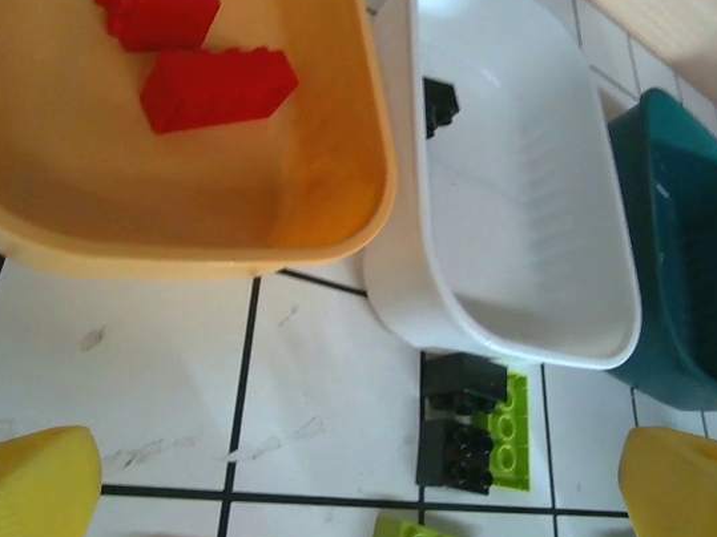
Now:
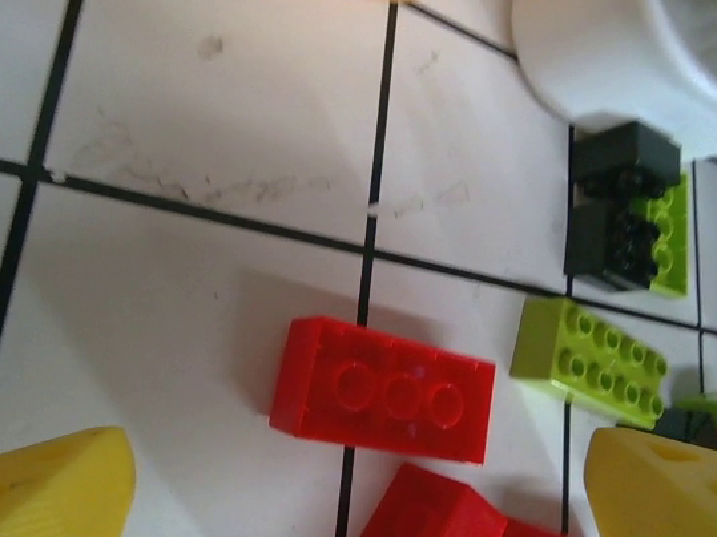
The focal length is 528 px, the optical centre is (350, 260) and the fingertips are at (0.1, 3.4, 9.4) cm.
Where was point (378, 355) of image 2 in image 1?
out of view
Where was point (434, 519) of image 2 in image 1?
out of view
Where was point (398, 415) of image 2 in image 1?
out of view
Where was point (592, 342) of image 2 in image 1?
out of view
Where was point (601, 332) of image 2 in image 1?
out of view
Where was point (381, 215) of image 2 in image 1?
[240, 460]
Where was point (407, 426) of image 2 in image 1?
out of view
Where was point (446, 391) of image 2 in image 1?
out of view
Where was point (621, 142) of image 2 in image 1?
[454, 370]
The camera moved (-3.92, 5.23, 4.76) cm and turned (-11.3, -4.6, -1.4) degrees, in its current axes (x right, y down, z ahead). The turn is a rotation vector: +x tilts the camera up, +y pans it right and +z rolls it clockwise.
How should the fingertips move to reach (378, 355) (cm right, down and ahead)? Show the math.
In image 1: out of view, so can't triangulate
Estimated depth ≈ 14.8 cm
Right of the camera = (x − centre x) × depth / focal length = (378 − 350) × 14.8 / 528 = 0.8 cm
Down from the camera = (y − centre y) × depth / focal length = (355 − 260) × 14.8 / 528 = 2.7 cm
Offset = (right, down, depth) − fingertips = (0.8, 2.7, 14.8) − (0.1, 3.4, 9.4) = (0.7, -0.7, 5.4) cm
Would the fingertips close on that exact spot? no
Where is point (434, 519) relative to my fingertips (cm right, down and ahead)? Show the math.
In image 1: out of view, so can't triangulate
Estimated depth ≈ 14.4 cm
Right of the camera = (x − centre x) × depth / focal length = (434 − 350) × 14.4 / 528 = 2.3 cm
Down from the camera = (y − centre y) × depth / focal length = (519 − 260) × 14.4 / 528 = 7.1 cm
Offset = (right, down, depth) − fingertips = (2.3, 7.1, 14.4) − (0.1, 3.4, 9.4) = (2.2, 3.7, 5.0) cm
Would the fingertips close on that exact spot? no
